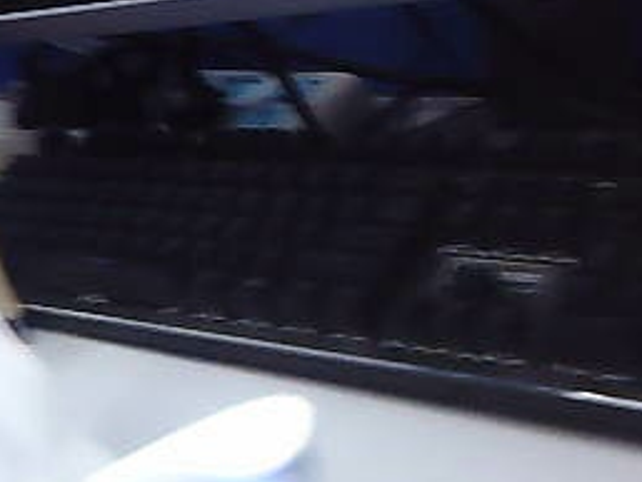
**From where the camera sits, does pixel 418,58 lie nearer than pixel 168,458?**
Nope.

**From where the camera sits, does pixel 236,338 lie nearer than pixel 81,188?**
Yep.

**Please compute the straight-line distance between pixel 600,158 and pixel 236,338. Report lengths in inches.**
approx 6.5 in

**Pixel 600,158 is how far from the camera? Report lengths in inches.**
It's about 18.8 in away.

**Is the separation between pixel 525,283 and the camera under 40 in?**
Yep.

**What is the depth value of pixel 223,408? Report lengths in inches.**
Approximately 18.8 in.

